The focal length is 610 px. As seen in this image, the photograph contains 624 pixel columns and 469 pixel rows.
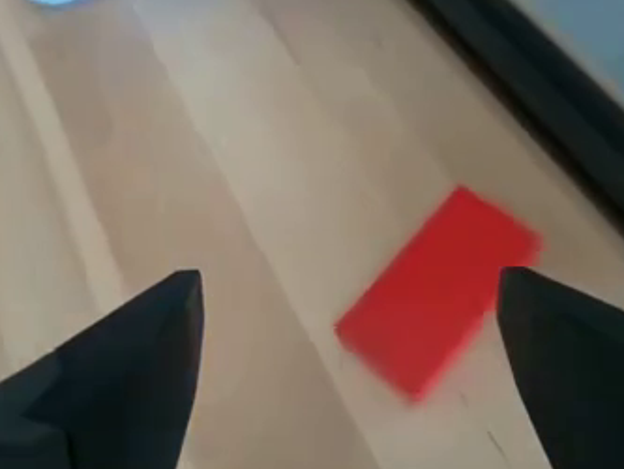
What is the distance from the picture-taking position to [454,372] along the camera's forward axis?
185mm

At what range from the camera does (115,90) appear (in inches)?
9.82

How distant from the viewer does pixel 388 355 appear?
0.584 ft

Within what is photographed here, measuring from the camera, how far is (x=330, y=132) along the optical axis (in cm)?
22.5

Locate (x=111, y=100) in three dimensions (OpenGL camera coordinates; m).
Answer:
(-0.083, 0.056, -0.248)

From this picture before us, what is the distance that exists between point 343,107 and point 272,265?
0.07 metres

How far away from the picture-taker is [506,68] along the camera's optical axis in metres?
0.21

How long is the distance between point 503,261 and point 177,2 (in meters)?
0.18

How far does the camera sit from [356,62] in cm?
23.6

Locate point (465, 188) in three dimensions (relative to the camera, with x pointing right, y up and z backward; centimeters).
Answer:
(5.2, 1.6, -20.8)

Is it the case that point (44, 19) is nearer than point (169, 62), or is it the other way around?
point (169, 62)

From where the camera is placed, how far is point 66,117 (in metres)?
0.25

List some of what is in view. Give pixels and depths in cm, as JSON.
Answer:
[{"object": "red block", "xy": [441, 317], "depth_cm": 17.9}]

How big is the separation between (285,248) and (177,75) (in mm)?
93

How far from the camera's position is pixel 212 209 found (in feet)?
0.72

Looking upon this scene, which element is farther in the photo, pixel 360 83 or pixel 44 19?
pixel 44 19

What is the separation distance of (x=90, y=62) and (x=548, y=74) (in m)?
0.18

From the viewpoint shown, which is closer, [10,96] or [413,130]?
[413,130]
